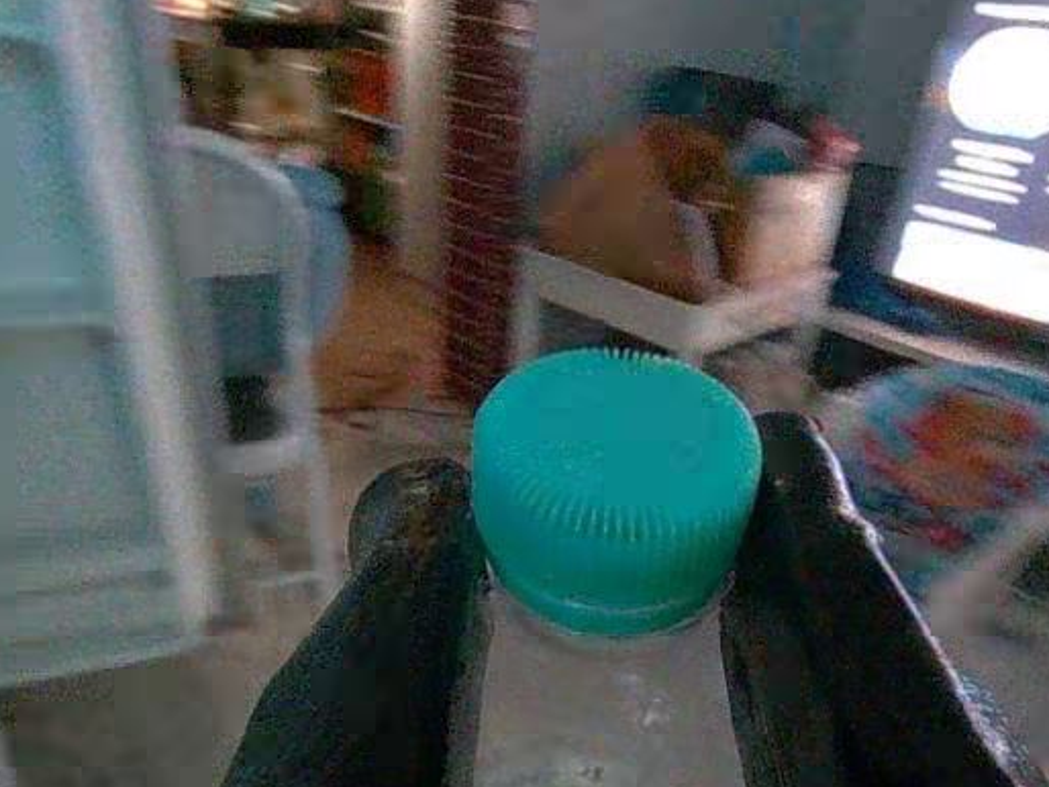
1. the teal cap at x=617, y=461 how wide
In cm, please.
Approximately 2.8cm.
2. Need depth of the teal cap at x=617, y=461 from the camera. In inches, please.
Close to 3.2in.
